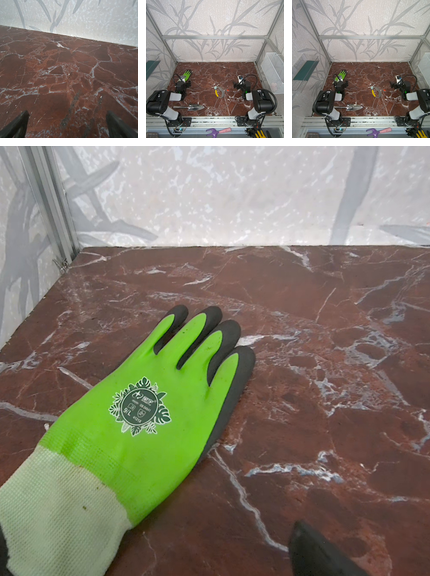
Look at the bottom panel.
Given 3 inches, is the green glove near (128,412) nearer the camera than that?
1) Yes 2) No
2

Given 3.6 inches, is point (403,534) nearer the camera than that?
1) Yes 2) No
2

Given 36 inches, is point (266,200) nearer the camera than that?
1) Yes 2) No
1

